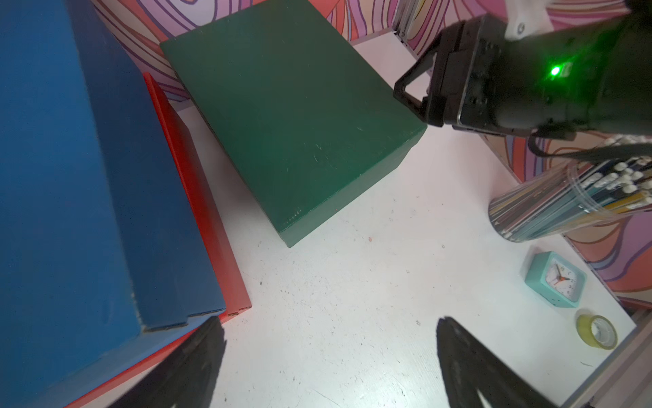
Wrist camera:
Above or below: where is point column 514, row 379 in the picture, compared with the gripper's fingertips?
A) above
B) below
B
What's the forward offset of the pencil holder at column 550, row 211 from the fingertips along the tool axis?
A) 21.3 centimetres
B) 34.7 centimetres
A
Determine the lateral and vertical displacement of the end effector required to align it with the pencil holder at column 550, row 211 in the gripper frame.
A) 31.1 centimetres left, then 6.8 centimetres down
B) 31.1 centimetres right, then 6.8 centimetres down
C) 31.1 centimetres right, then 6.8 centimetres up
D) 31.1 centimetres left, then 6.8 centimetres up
B
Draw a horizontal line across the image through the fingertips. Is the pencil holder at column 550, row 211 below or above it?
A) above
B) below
A
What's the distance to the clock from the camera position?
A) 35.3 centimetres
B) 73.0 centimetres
A
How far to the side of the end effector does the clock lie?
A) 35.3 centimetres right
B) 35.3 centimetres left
A
